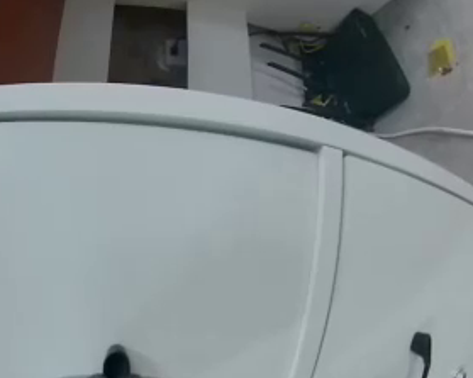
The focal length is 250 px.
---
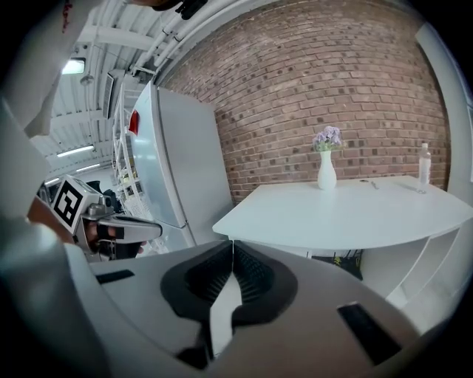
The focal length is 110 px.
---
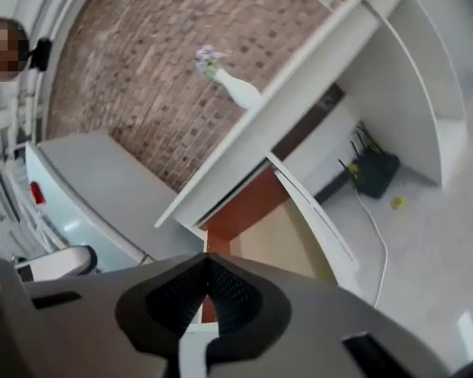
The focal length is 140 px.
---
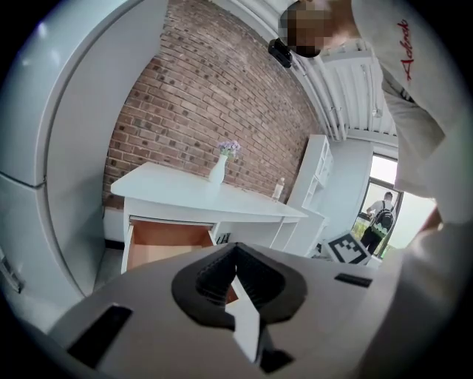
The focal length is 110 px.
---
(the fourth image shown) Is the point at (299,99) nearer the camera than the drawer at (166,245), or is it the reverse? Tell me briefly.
The drawer at (166,245).
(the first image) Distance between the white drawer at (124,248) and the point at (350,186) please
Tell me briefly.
Roughly 108 millimeters.
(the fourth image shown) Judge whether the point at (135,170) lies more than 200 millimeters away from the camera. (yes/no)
Yes
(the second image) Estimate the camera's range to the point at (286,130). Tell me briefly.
680 millimeters, roughly.
